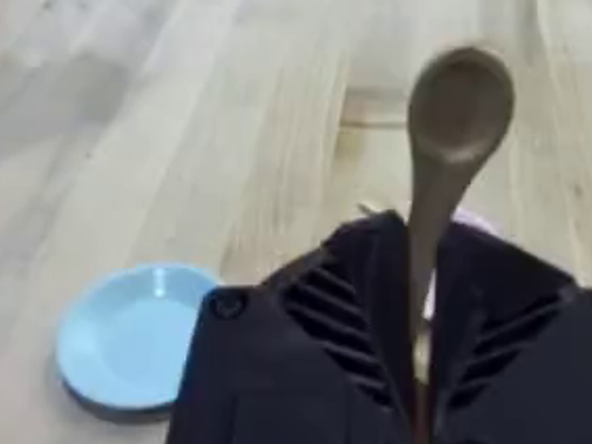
What's the distance to the surface at [224, 17] from the camera position? Reply in plain English. In this image, the depth of the surface at [224, 17] is roughly 56.9 centimetres.
What's the distance to the surface at [97, 17] from the camera position? Reply in plain English. In this image, the depth of the surface at [97, 17] is roughly 57.1 centimetres.
What's the distance to the surface at [398, 82] from the camera position? Reply in plain English. In this image, the depth of the surface at [398, 82] is roughly 50.7 centimetres.
What's the distance to the surface at [86, 181] from the camera position? Reply in plain English. In this image, the depth of the surface at [86, 181] is roughly 44.5 centimetres.
What's the distance to the surface at [155, 292] from the camera position? Reply in plain English. In this image, the depth of the surface at [155, 292] is roughly 37.7 centimetres.
What's the distance to the surface at [291, 124] from the camera position? Reply in plain English. In this image, the depth of the surface at [291, 124] is roughly 47.7 centimetres.
